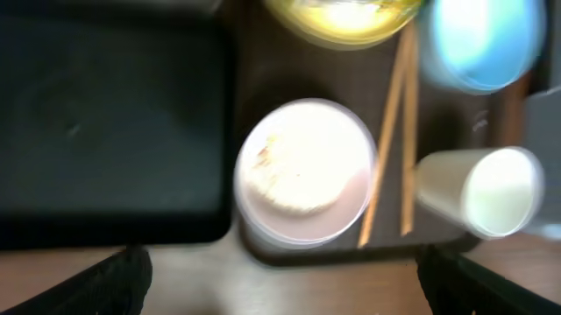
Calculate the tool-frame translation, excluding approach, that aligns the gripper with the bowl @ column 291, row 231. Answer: Right 0.8 centimeters and down 9.9 centimeters.
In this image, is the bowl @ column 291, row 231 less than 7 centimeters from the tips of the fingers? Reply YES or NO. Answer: NO.
